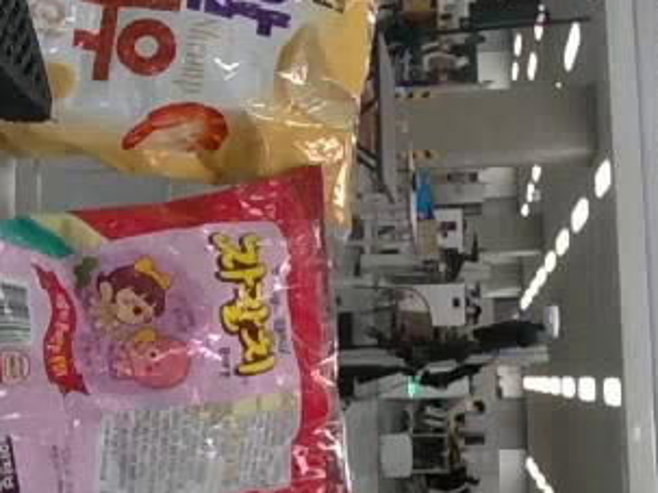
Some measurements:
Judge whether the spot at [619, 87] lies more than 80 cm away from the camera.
Nope.
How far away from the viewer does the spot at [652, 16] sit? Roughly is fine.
46 cm.
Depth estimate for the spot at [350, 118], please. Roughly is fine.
46 cm.
